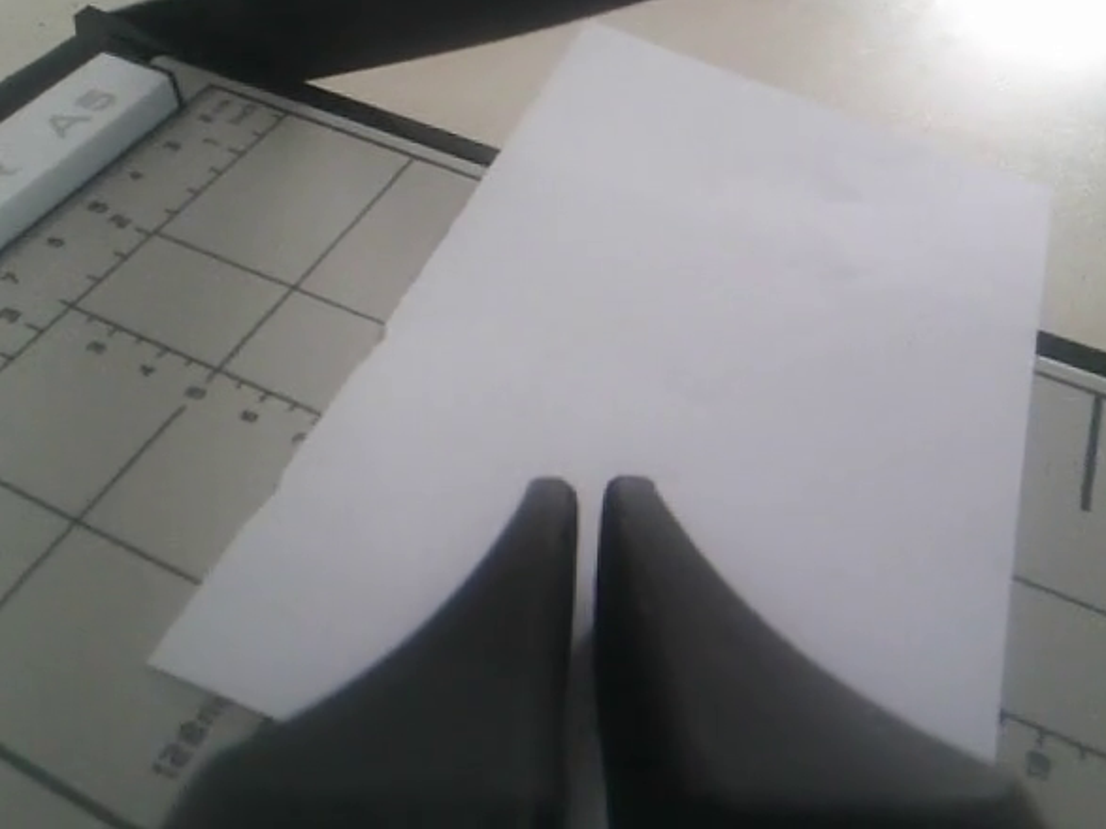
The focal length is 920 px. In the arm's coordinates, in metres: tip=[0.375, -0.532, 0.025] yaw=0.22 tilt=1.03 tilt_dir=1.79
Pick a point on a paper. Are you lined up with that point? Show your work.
Paper: at (722, 291)
Going straight down, the gripper lands at: (611, 612)
Gap right in the image: about 0.021 m
Gap up in the image: about 0.061 m
Image right, in the arm's axes = (cos(yaw), sin(yaw)) = (cos(0.22), sin(0.22)) = (0.976, 0.218)
Image up, in the arm's axes = (-sin(yaw), cos(yaw)) = (-0.218, 0.976)
Move = gap right * image right + gap up * image up = 0.021 * (0.976, 0.218) + 0.061 * (-0.218, 0.976) = (0.007, 0.064) m
Target = tip + move = (0.375, -0.532) + (0.007, 0.064) = (0.382, -0.468) m
Length of the move = sqrt(0.007^2 + 0.064^2) = 0.064 m
Lined up (within 0.02 m)? 0.064 >= 0.02, so no
